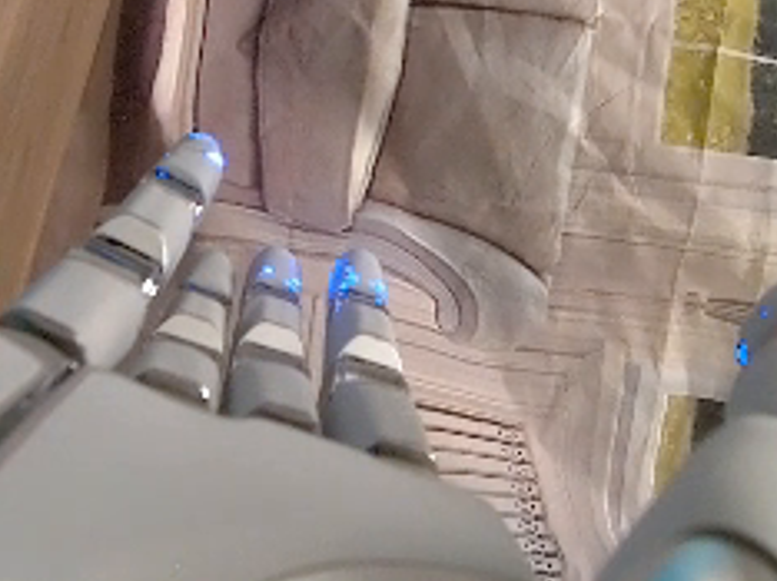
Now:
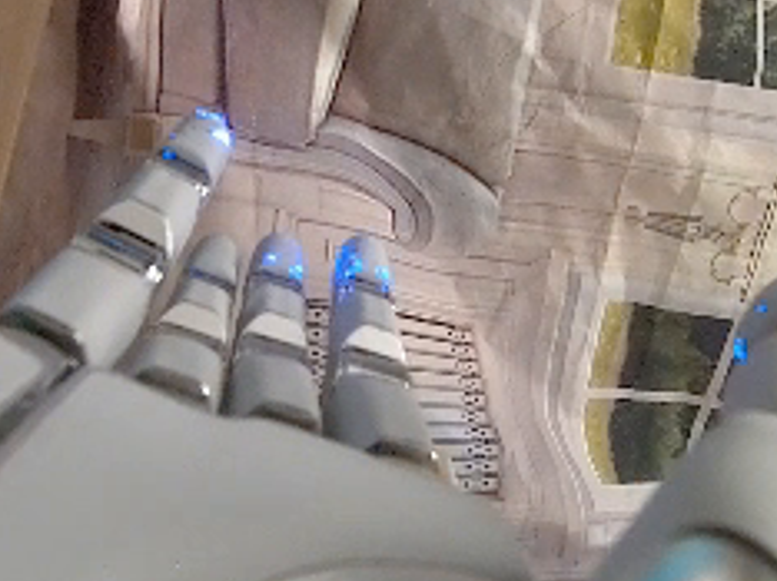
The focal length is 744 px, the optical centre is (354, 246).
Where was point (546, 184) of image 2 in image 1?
[597, 270]
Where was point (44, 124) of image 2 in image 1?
[72, 210]
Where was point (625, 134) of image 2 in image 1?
[681, 216]
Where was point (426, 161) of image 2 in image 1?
[470, 247]
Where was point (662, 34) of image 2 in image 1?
[713, 112]
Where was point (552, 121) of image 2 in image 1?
[602, 203]
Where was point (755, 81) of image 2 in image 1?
out of view
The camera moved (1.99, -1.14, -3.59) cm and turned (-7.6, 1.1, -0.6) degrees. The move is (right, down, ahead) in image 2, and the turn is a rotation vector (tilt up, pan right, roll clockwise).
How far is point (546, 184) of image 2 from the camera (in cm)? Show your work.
Same point in image 1: (597, 270)
Lens distortion: small
Corrected for the turn = (597, 270) rotated by (7.6, -1.1, 0.6) degrees = (583, 174)
Parallax in x = 583 − 546 = 37 px
Pixels from centre = 583 − 354 = 229 px
Depth = (focal length × move right − pixels from centre × move ahead) / parallax = (744 × 1.99 − 229 × (-3.59)) / 37 = (1480.56 − (-822.11)) / 37 = 2302.67 / 37 = 62.2 cm
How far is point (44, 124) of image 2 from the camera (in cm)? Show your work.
Same point in image 1: (72, 210)
Lens distortion: small, but non-square pixels can throw off triangulation
Estimated depth ≈ 53.7 cm
